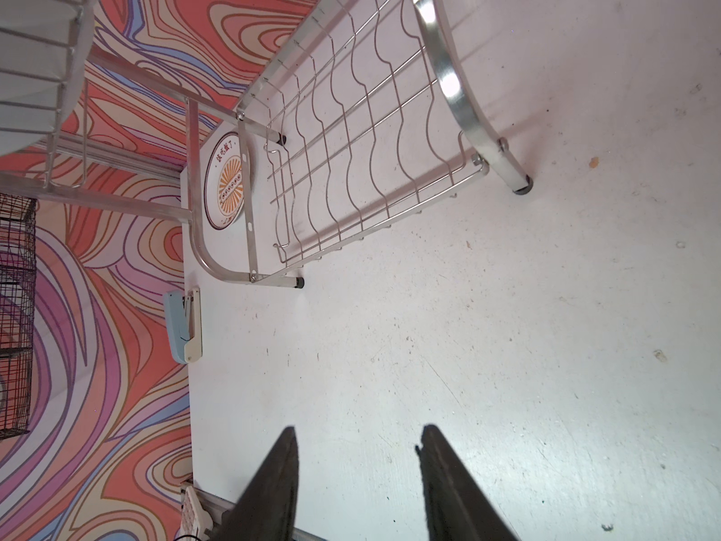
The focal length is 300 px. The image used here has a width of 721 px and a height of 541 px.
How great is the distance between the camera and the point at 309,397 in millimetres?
427

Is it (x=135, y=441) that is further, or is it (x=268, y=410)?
(x=135, y=441)

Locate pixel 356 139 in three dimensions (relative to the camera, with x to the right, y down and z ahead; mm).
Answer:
(-6, -158, 389)

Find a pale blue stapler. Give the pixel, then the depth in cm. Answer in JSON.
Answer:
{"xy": [183, 323], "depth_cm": 64.2}

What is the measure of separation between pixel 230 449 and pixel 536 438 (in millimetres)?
520

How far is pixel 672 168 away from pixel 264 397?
21.12 inches

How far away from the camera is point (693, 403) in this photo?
0.653ft

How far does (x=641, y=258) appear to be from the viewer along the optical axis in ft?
0.715

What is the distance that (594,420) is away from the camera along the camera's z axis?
0.230 meters

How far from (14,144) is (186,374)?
0.676m

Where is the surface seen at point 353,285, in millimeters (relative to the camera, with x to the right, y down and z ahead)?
(-10, 18, 386)

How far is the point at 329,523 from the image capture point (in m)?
0.391

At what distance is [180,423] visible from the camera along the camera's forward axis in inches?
27.96

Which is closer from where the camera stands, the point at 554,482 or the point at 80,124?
the point at 554,482

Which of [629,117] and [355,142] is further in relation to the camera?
[355,142]

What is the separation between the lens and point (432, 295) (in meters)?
0.317

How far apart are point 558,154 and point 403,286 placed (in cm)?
18.0

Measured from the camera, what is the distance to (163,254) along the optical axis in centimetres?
77.2
